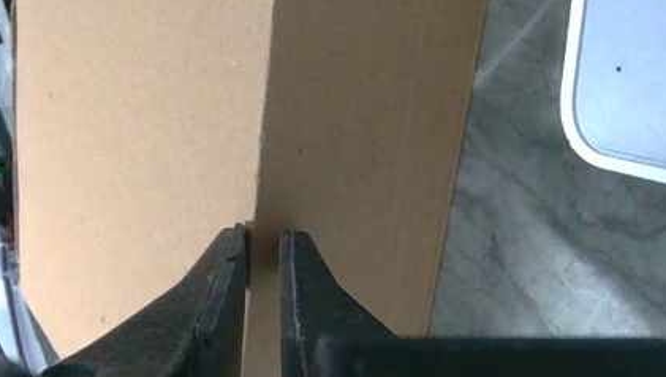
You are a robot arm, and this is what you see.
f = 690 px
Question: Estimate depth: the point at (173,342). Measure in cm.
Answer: 8.3 cm, roughly.

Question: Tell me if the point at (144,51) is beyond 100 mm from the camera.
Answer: Yep.

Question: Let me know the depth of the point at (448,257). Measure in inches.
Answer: It's 7.3 in away.

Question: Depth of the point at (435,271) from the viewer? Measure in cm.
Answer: Roughly 18.3 cm from the viewpoint.

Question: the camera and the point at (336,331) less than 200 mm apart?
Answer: Yep.

